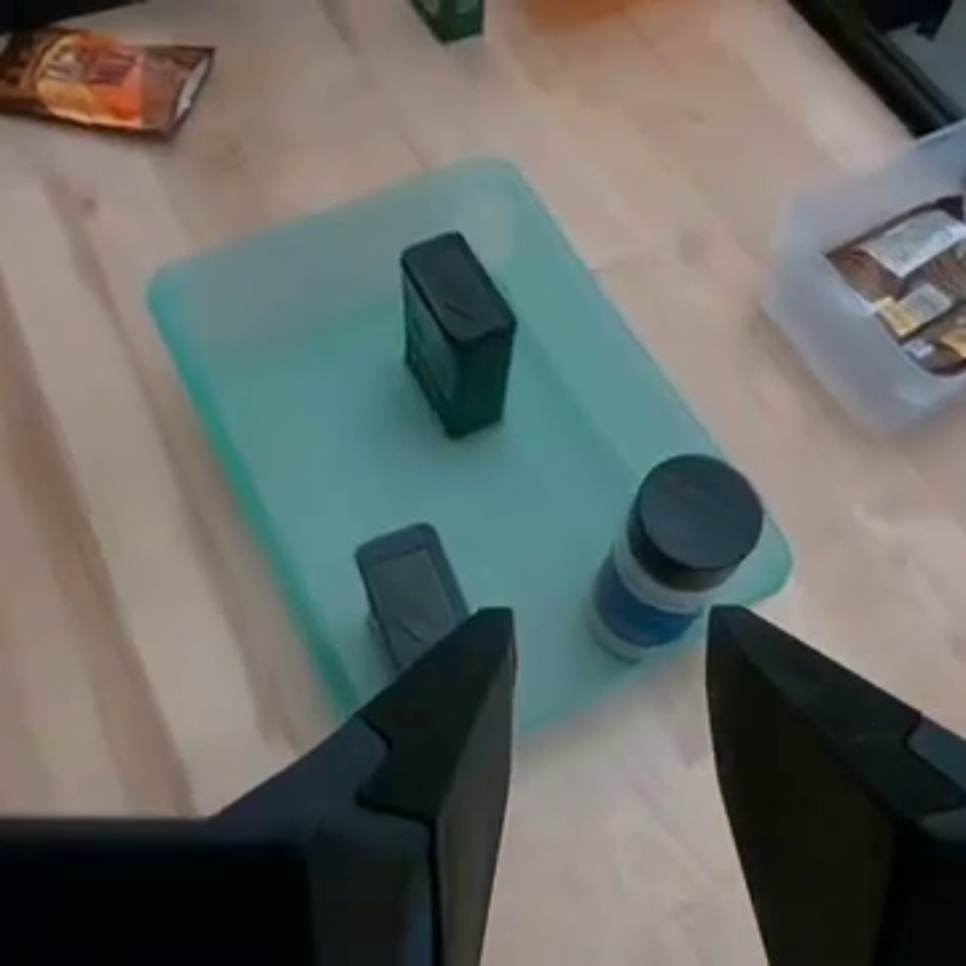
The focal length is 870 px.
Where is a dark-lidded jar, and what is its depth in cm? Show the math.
Position in the image: (696, 513)
Edge pixels: (622, 533), (723, 583)
Apparent span = sqrt((723 - 622)^2 + (583 - 533)^2) = 113 px
True span ≈ 3.9 cm
Depth = focal length * true span / apparent span = 870 * 3.9 / 113 = 30.0 cm
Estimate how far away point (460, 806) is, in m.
0.067
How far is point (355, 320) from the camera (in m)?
0.456
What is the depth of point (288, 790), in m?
0.062
